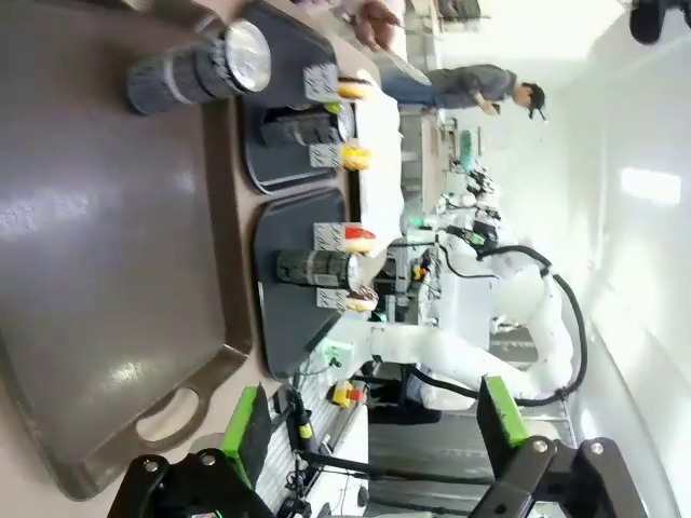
point 600,176 depth estimate:
2.97 metres
depth reading for point 8,301:
0.19 metres
distance from point 348,297 to point 109,308:
0.45 metres
